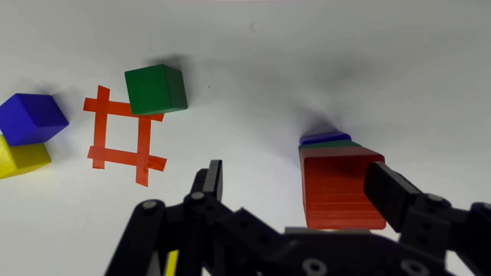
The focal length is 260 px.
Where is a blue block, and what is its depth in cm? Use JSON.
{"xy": [33, 120], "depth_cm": 32.4}
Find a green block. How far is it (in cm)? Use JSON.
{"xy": [154, 81], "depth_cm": 29.0}
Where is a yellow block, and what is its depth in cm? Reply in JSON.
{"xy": [23, 158], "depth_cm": 34.6}
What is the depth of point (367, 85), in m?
0.302
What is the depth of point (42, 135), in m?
0.355
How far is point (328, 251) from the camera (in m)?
0.079
